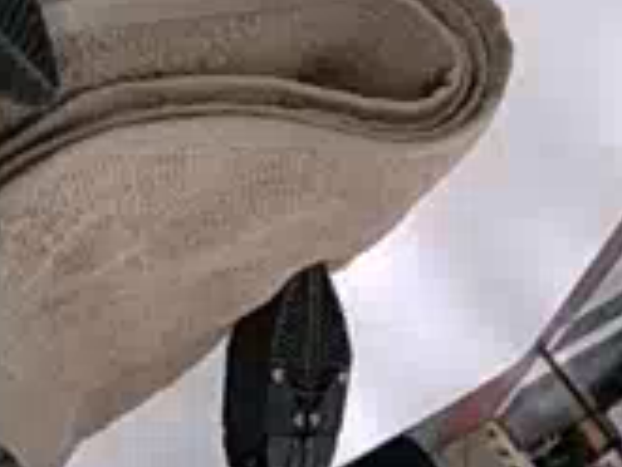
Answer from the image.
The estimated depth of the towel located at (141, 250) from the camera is 11.4 in.
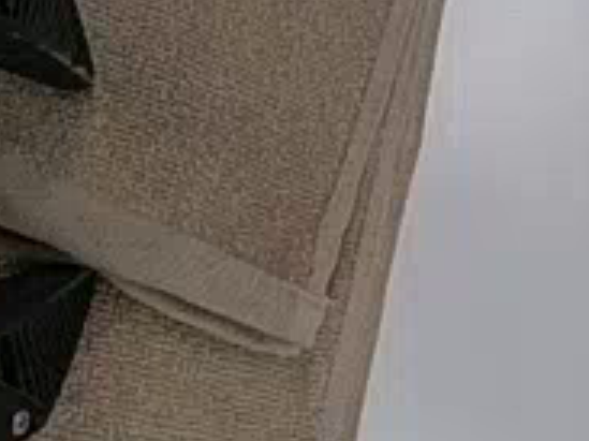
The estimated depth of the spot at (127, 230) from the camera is 7.6 in.
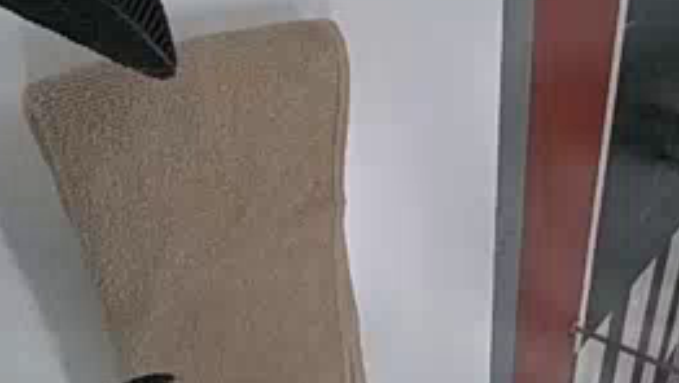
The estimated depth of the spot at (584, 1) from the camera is 91.8 in.
